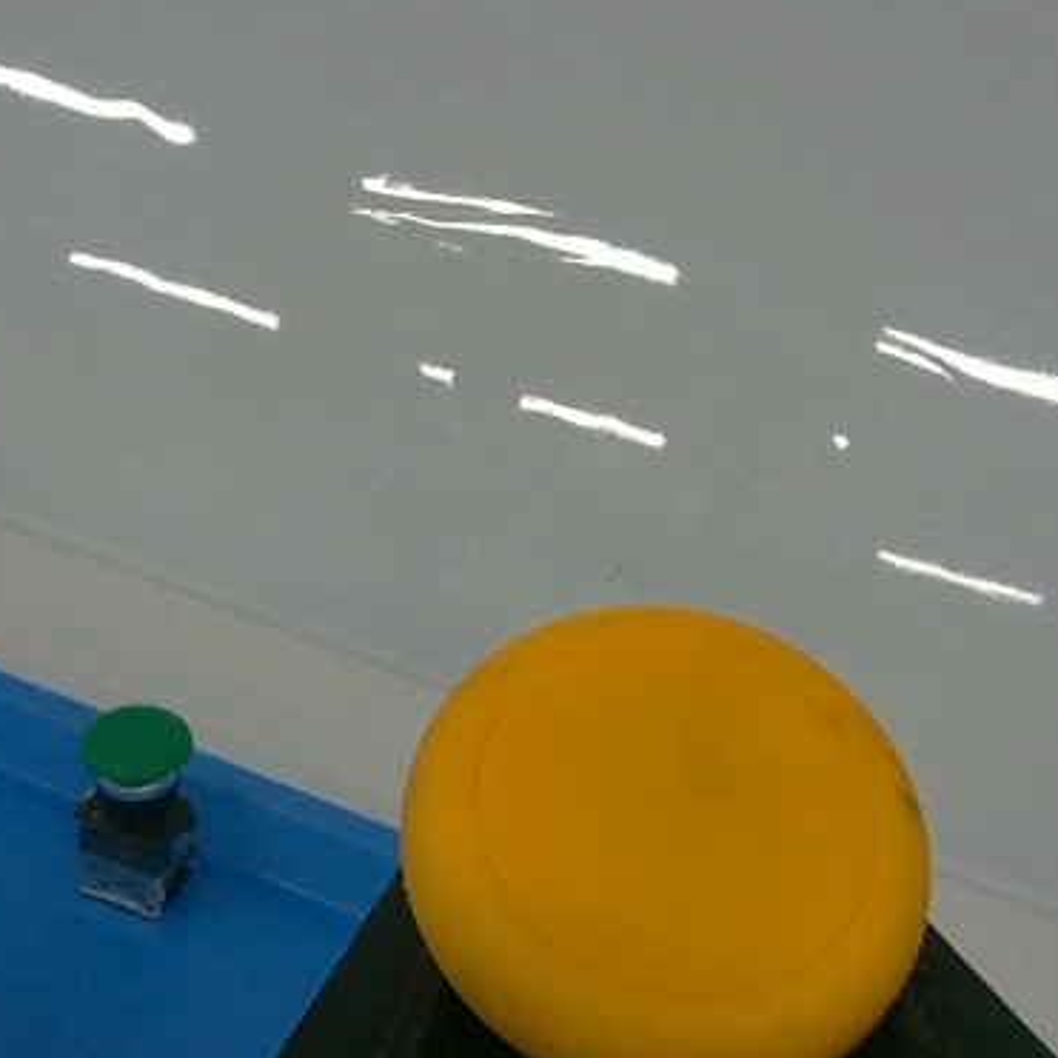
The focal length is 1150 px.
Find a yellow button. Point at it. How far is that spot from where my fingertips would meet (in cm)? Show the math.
Where the fingertips would meet: pixel (624, 867), depth ≈ 10.1 cm
Yellow button: pixel (663, 831), depth ≈ 7.3 cm
Forward = object depth - fingertip depth = 7.3 - 10.1 = -2.8 cm
Right of the fingertips ≈ 0.0 cm
Down from the fingertips ≈ -0.9 cm
Distance = sqrt(forward^2 + right^2 + down^2) = sqrt((-2.8)^2 + 0.0^2 + (-0.9)^2) = 2.9 cm
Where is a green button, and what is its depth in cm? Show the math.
Pixel: (138, 745)
Edge pixels: (81, 747), (192, 747)
Span in pixels = 192 - 81 = 111 px
Real span ≈ 3.6 cm
Depth = focal length * real span / span in pixels = 1150 * 3.6 / 111 = 37.3 cm
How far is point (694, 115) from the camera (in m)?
0.519
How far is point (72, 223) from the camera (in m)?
0.602
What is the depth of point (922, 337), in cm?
51.8
